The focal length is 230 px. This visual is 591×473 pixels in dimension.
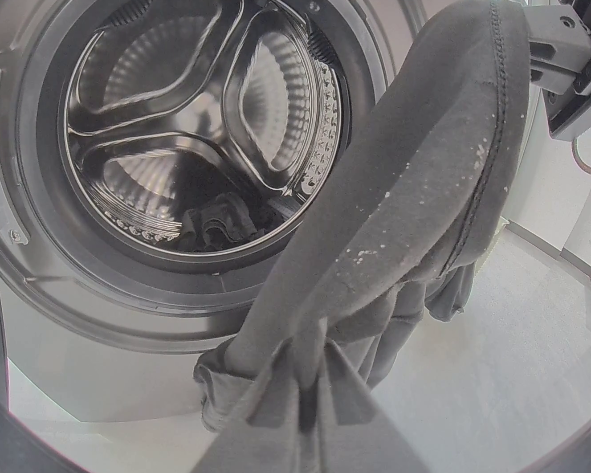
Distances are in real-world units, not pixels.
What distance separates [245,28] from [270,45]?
6.3cm

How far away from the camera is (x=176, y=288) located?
218 mm

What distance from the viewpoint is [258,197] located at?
0.516m

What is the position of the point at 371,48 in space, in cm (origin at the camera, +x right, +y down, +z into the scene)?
(6.4, -15.8, 15.2)

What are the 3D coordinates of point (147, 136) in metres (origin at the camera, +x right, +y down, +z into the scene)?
(-0.265, -0.172, 0.344)

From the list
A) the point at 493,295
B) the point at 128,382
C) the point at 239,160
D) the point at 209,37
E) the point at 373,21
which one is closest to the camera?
the point at 373,21

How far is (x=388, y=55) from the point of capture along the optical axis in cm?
16.5

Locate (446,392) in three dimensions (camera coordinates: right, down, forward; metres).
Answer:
(0.345, 0.371, 0.422)

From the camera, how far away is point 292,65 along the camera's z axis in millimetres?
401

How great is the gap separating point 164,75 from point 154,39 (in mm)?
71

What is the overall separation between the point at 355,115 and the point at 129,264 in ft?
0.926

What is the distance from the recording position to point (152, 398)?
271mm

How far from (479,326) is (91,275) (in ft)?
3.195

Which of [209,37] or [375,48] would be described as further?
[209,37]

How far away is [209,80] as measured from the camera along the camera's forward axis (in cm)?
33.2

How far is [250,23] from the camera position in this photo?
31.2cm

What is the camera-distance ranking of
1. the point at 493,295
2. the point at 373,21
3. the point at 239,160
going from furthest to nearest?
the point at 493,295
the point at 239,160
the point at 373,21

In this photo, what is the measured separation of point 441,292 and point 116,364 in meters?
0.652

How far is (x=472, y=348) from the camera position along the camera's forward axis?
548 millimetres

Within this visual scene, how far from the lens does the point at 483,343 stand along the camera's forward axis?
0.570m

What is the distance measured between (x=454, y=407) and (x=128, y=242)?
0.668m
